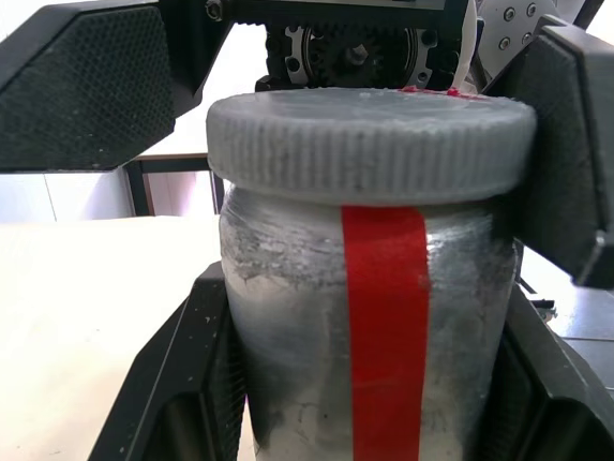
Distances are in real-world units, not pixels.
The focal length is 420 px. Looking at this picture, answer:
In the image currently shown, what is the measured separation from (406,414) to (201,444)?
0.03 m

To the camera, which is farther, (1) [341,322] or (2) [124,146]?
(2) [124,146]

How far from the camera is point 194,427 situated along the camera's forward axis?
0.06 metres

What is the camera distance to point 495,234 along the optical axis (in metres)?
0.06

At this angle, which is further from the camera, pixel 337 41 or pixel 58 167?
pixel 337 41

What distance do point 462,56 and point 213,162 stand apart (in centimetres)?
8.4

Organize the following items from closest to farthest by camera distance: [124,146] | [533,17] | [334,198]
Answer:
[334,198] < [124,146] < [533,17]

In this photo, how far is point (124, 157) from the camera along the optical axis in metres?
0.08

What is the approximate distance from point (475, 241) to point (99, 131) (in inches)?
2.43

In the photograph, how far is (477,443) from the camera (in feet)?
0.22

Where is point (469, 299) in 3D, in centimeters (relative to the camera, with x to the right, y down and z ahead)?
(2.2, 0.9, 5.7)

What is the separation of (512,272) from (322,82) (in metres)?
0.08

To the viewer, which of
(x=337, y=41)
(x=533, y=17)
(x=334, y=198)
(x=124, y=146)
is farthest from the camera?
(x=533, y=17)

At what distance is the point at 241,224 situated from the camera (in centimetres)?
6.1

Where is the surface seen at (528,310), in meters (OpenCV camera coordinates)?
(0.037, 0.013, 0.069)

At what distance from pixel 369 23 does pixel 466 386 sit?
0.09 meters

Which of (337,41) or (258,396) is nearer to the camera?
(258,396)

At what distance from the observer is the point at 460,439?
6.4cm

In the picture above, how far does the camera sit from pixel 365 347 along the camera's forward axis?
0.06 m

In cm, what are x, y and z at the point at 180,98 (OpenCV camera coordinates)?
(-2.9, -3.1, 9.8)

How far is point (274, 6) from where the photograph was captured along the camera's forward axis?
0.10 m

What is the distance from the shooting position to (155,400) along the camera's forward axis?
57mm
